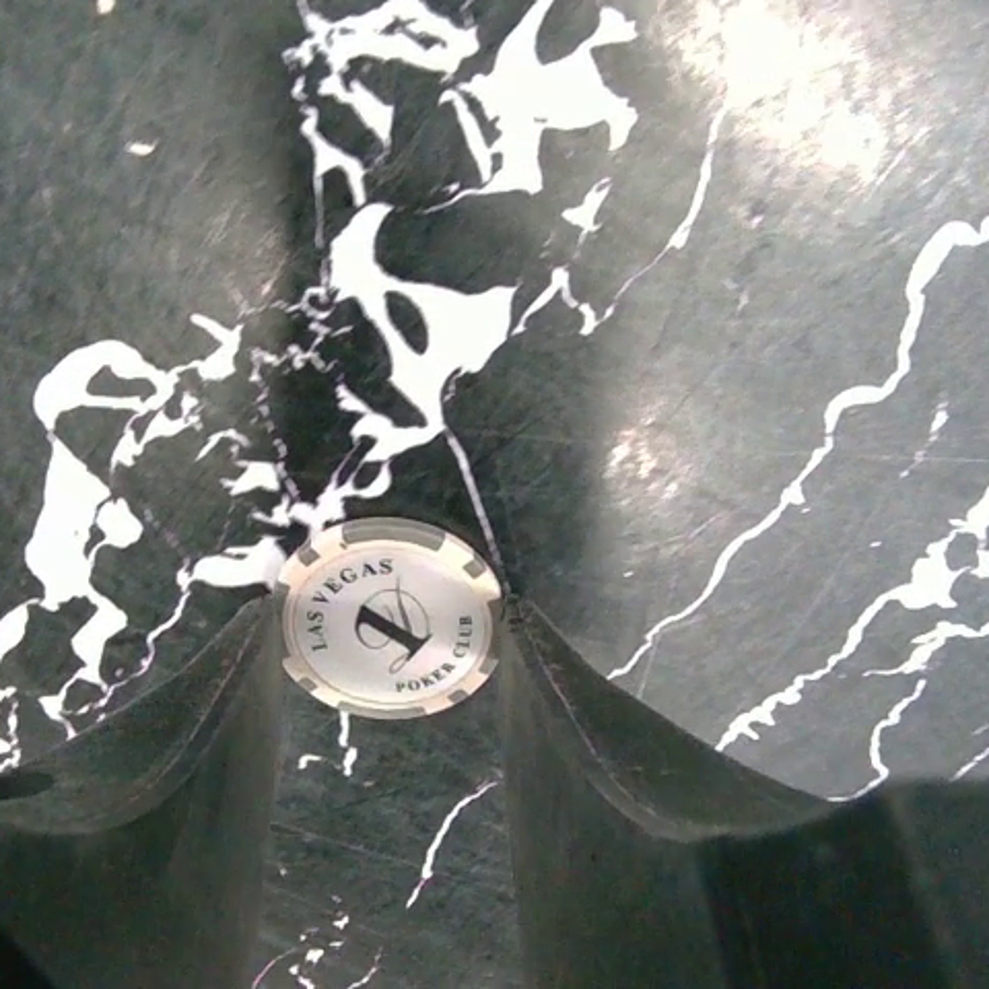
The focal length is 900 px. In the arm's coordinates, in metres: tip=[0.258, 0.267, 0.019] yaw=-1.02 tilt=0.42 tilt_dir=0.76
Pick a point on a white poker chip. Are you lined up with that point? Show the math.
White poker chip: at (386, 592)
Spot straight below the gripper: (392, 617)
Gap right in the picture ≈ 0.000 m
Gap up in the picture ≈ 0.006 m
Picture right, in the arm's axes = (cos(yaw), sin(yaw)) = (cos(-1.02), sin(-1.02)) = (0.523, -0.852)
Picture up, in the arm's axes = (-sin(yaw), cos(yaw)) = (0.852, 0.523)
Move = gap right * picture right + gap up * picture up = 0.000 * (0.523, -0.852) + 0.006 * (0.852, 0.523) = (0.005, 0.003) m
New position = tip + move = (0.258, 0.267) + (0.005, 0.003) = (0.263, 0.270) m
Length of the move = sqrt(0.005^2 + 0.003^2) = 0.006 m
Lined up (within 0.02 m)? 0.006 < 0.02, so yes
